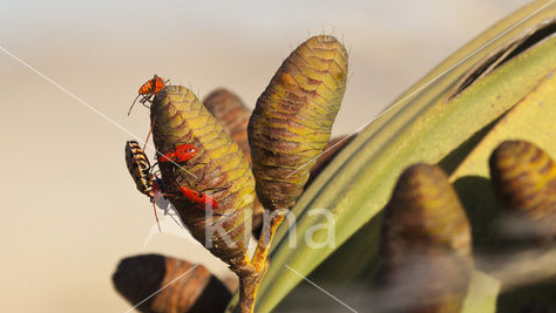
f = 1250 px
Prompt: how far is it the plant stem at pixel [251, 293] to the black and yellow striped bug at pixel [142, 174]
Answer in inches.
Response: 1.8in.

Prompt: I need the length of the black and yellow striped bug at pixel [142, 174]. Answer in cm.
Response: 2.4cm.

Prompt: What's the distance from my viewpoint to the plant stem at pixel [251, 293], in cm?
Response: 29.7cm.

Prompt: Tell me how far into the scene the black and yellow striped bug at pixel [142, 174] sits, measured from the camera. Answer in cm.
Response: 32.0cm.

